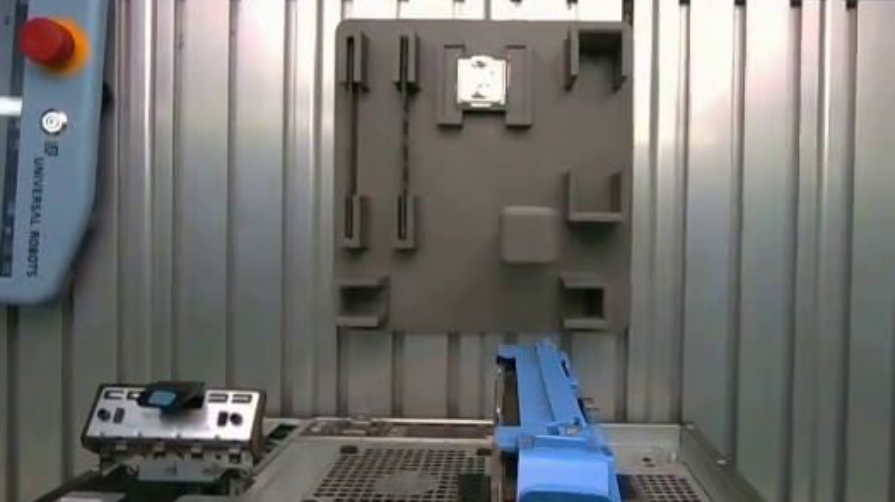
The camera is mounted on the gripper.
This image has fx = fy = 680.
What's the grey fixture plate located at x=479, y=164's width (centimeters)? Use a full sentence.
To fit around the grey fixture plate located at x=479, y=164, the fingers should spread 20.1 cm.
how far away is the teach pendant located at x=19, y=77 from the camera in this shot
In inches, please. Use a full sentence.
Along the camera's viewing axis, the teach pendant located at x=19, y=77 is 17.4 in out.
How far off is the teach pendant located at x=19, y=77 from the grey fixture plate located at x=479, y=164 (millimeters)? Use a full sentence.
The actual distance between the grey fixture plate located at x=479, y=164 and the teach pendant located at x=19, y=77 is close to 309 mm.
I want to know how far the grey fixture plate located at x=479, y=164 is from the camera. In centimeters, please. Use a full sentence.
Looking through the camera, the grey fixture plate located at x=479, y=164 is about 46.7 cm away.
